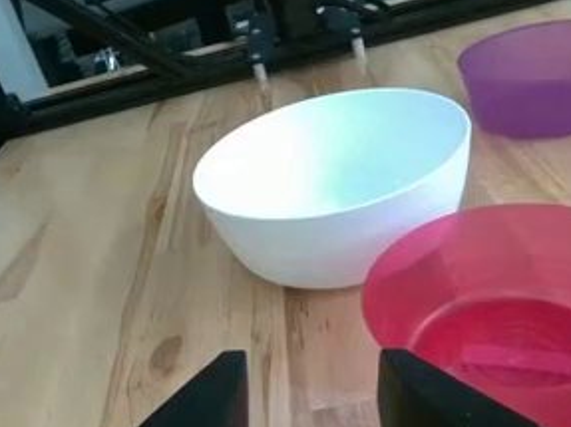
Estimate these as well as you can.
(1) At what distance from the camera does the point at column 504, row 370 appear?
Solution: The depth is 10.7 inches.
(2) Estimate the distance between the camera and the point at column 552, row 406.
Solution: Its depth is about 8.4 inches.
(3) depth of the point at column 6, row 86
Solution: 30.2 inches or so.
